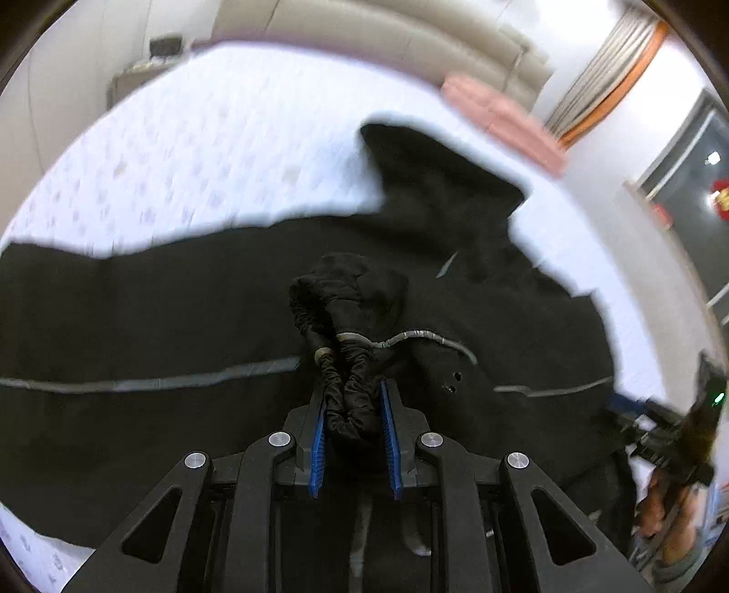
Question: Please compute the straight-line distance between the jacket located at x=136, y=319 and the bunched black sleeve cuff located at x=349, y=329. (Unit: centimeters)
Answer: 13.2

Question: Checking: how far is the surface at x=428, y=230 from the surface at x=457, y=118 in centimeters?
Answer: 93.0

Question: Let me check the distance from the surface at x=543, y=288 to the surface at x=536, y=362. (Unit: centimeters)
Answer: 13.3

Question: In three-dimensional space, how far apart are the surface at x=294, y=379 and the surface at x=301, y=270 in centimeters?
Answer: 8.2

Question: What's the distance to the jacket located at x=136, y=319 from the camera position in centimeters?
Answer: 13.2

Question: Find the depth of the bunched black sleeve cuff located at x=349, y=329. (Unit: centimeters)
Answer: 11.6

